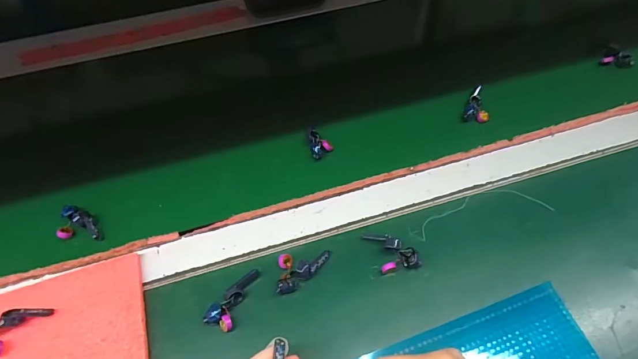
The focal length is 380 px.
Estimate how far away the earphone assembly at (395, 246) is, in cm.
32.4
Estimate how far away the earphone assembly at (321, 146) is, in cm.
39.4
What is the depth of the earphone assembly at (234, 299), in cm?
30.8
